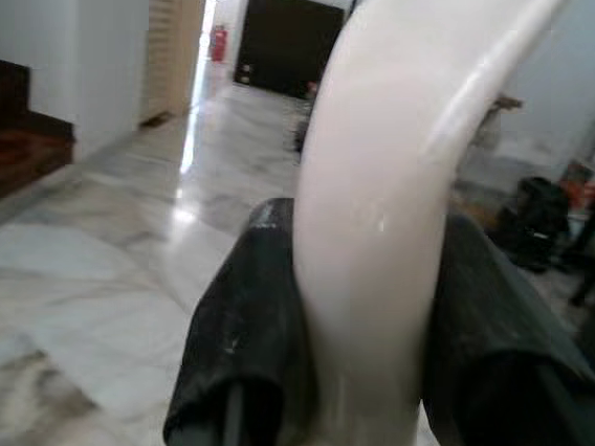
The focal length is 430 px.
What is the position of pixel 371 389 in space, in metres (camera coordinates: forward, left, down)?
(0.065, -0.011, 0.025)

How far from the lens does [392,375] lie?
6.4cm

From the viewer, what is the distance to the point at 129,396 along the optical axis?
3.087 feet

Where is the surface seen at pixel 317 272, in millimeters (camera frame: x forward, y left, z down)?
(61, -3, 7)

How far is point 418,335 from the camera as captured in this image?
0.206 feet

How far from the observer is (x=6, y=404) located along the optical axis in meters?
0.864

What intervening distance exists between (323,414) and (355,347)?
1.4 cm

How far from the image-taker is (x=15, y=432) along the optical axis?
0.831m

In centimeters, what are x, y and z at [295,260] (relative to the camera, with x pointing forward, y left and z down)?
(6.4, 0.0, 0.6)

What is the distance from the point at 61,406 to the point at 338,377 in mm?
1028

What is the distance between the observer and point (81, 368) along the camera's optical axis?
0.968 m

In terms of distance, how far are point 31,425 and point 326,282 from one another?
1030mm

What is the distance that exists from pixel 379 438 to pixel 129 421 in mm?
984

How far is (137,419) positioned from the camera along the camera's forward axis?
0.904m

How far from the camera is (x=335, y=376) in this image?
0.213 feet

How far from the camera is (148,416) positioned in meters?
0.915

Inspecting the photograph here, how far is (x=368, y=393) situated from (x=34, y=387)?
106.7 centimetres
